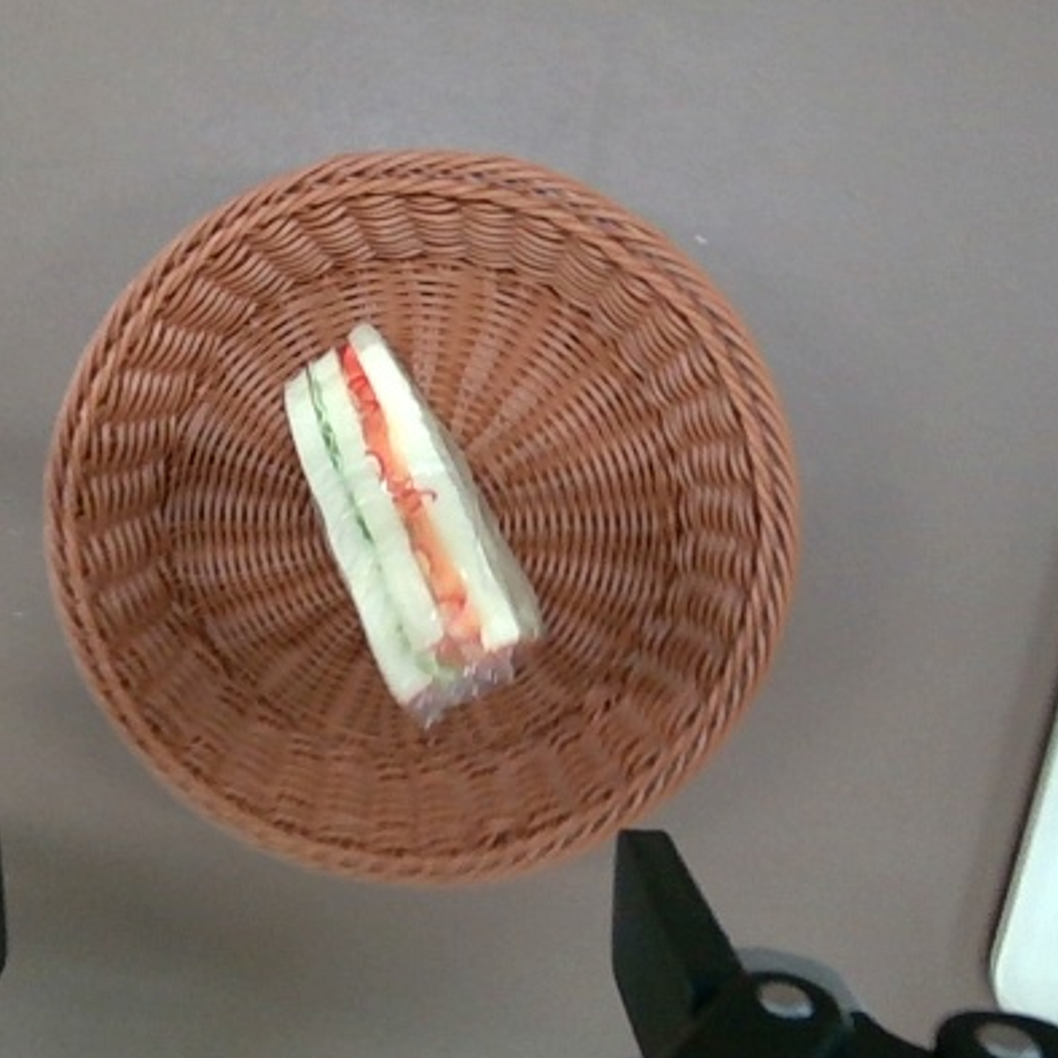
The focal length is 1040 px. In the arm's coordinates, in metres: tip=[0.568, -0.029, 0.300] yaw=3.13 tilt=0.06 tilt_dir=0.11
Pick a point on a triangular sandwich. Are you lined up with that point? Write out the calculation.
Triangular sandwich: at (412, 527)
Where the gripper would land: (389, 569)
Error right in the image: about 0.007 m
Error up in the image: about 0.013 m
Image right, in the arm's axes = (cos(yaw), sin(yaw)) = (cos(3.13), sin(3.13)) = (-1.000, 0.012)
Image up, in the arm's axes = (-sin(yaw), cos(yaw)) = (-0.012, -1.000)
Move = error right * image right + error up * image up = 0.007 * (-1.000, 0.012) + 0.013 * (-0.012, -1.000) = (-0.007, -0.013) m
Target = tip + move = (0.568, -0.029) + (-0.007, -0.013) = (0.561, -0.042) m
Distance to move = sqrt((-0.007)^2 + (-0.013)^2) = 0.015 m
Lined up (within 0.02 m)? 0.015 < 0.02, so yes
